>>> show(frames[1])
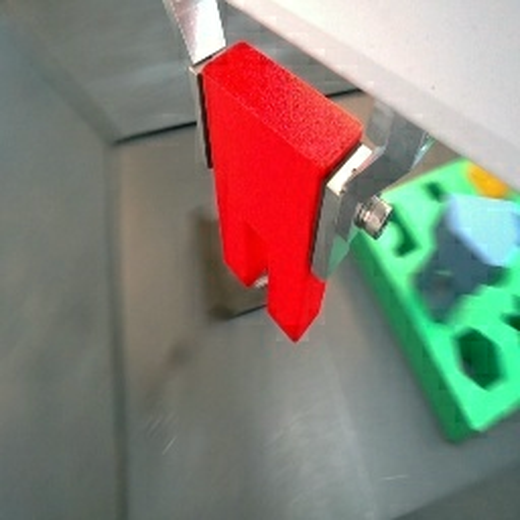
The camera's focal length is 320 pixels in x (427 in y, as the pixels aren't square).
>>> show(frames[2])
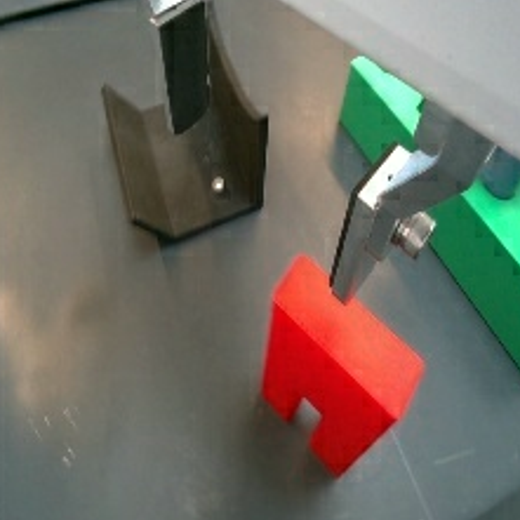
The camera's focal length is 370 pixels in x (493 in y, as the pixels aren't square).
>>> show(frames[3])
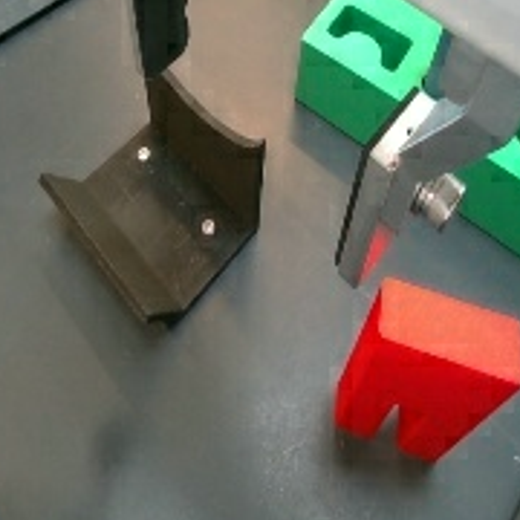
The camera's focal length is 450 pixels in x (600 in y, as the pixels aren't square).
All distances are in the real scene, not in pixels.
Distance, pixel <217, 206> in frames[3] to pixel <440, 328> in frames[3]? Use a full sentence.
Going straight from pixel <217, 206> in frames[3] to pixel <440, 328> in frames[3] covers 183 millimeters.
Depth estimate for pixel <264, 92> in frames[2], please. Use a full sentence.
The picture puts pixel <264, 92> in frames[2] at a depth of 375 millimeters.
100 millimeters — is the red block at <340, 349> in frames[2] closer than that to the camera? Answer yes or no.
no
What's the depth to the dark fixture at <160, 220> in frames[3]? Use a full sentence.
By my estimate, the dark fixture at <160, 220> in frames[3] is 335 millimeters from the camera.
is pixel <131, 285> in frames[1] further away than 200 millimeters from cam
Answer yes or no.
yes
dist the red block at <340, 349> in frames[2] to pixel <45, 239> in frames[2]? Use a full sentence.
In the real scene, the red block at <340, 349> in frames[2] and pixel <45, 239> in frames[2] are separated by 249 millimeters, point to point.
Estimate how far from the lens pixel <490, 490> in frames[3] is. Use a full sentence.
The range from the camera to pixel <490, 490> in frames[3] is 282 millimeters.
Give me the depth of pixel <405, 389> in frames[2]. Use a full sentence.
Along the camera's viewing axis, pixel <405, 389> in frames[2] is 150 millimeters out.
